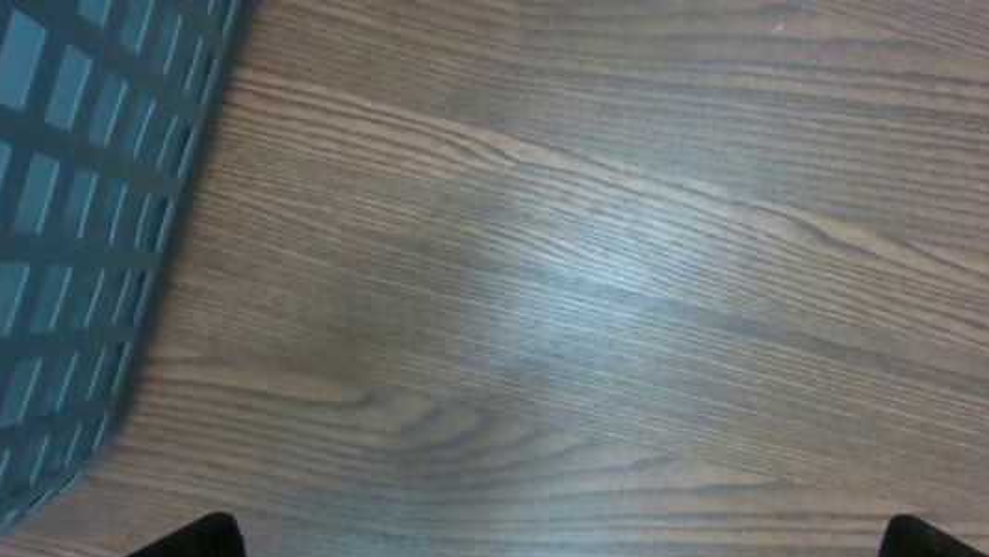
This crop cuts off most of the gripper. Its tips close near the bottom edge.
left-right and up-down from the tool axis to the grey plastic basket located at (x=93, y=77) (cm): left by 15.4 and up by 6.2
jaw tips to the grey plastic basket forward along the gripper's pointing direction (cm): 14.8
